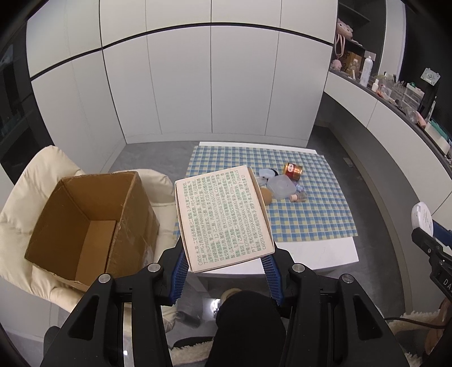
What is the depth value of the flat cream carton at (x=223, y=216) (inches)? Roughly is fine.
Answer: 3 in.
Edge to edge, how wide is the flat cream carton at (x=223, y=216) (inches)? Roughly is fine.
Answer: 2 in.
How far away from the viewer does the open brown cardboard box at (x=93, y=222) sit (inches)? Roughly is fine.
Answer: 19 in.
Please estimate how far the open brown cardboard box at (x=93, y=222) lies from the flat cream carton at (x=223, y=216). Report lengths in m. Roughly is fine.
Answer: 0.64 m.
